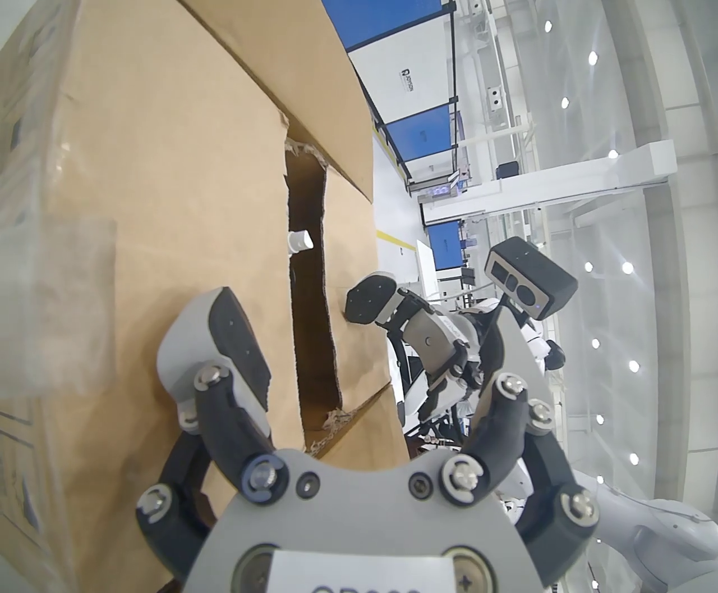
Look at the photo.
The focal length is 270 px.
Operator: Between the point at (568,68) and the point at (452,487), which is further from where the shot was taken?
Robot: The point at (568,68)
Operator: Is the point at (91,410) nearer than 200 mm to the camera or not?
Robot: Yes
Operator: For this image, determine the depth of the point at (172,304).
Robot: 99 mm
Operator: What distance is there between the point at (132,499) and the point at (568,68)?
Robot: 7245 mm
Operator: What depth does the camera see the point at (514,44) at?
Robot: 4794 mm
